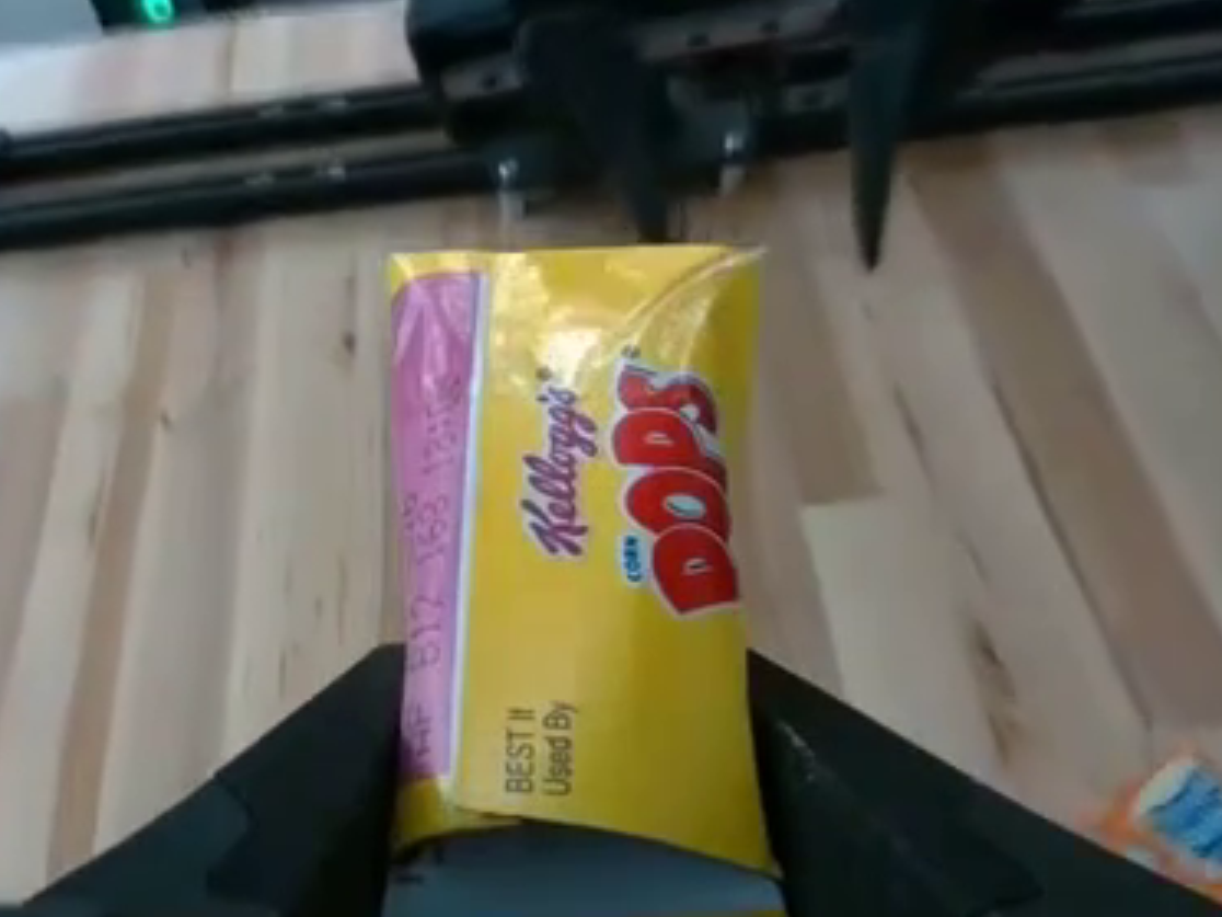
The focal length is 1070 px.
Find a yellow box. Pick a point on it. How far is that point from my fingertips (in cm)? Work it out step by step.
Where the fingertips would meet: pixel (575, 698), depth ~ 11.0 cm
Yellow box: pixel (583, 915), depth ~ 8.3 cm
Ahead = object depth - fingertip depth = 8.3 - 11.0 = -2.7 cm
Right of the fingertips ~ -0.2 cm
Down from the fingertips ~ 1.2 cm
Total distance = sqrt(ahead**2 + right**2 + down**2) = sqrt((-2.7)**2 + (-0.2)**2 + 1.2**2) = 3.0 cm
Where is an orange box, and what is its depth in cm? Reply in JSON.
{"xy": [1180, 826], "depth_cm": 21.8}
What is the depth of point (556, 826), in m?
0.08
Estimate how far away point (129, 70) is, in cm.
62.7
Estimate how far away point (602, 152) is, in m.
0.29
